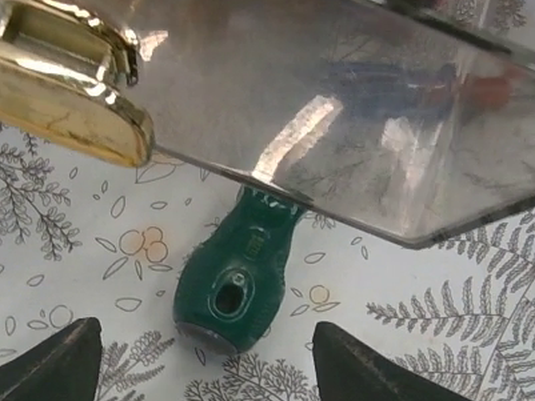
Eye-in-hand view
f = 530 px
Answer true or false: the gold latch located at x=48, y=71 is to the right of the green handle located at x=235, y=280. False.
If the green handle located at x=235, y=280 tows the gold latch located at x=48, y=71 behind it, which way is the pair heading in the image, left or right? Right.
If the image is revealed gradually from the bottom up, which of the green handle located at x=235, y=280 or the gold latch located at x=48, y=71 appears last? The gold latch.
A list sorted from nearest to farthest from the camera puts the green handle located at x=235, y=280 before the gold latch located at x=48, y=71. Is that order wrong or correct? Wrong.
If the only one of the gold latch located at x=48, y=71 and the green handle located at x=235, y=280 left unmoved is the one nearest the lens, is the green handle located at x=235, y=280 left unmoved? No.
